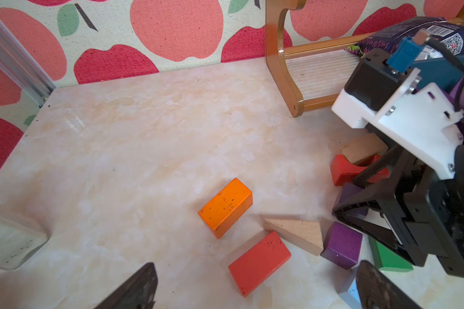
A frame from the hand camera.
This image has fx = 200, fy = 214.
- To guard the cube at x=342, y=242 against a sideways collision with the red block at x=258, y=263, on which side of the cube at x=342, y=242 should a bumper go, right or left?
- Left.
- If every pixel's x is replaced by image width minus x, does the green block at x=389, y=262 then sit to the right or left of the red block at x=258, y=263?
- Left.
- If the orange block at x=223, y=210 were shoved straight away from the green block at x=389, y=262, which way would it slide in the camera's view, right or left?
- Left.
